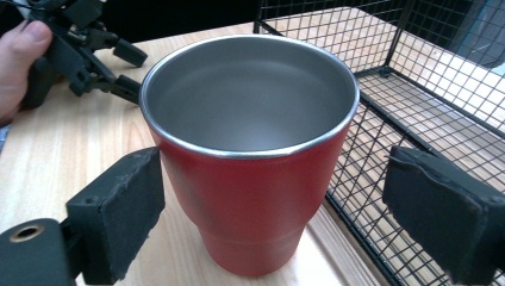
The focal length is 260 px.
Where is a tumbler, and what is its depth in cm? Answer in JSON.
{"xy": [250, 179], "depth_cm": 8.2}
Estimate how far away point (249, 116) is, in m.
0.162
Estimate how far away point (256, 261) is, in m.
0.151
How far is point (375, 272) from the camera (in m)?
0.173
